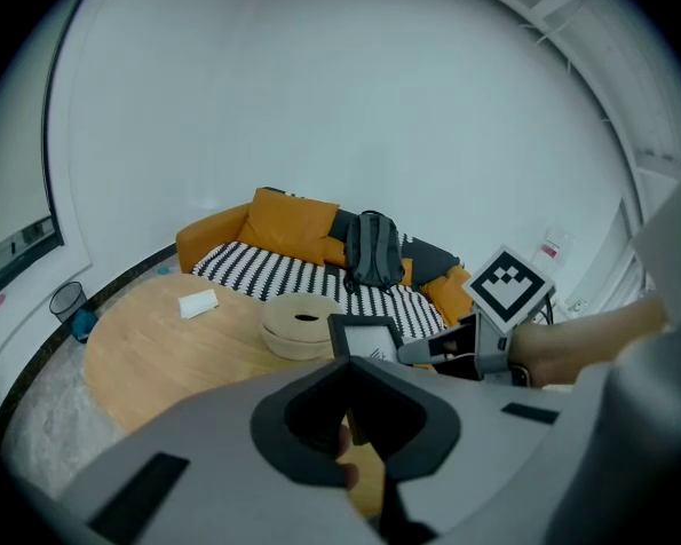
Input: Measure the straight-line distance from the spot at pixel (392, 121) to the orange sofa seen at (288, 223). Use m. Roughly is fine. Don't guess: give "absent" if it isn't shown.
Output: 0.89 meters.
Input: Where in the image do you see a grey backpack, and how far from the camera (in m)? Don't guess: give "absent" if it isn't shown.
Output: (374, 252), 0.99 meters
